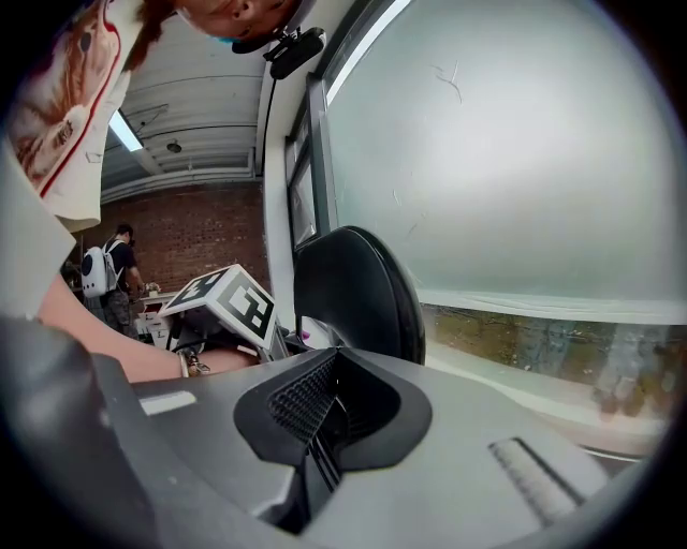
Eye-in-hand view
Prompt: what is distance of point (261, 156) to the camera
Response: 1.98 m

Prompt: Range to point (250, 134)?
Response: 1.66 m

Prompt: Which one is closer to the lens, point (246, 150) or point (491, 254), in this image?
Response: point (491, 254)

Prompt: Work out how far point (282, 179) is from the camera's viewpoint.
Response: 1.64 m

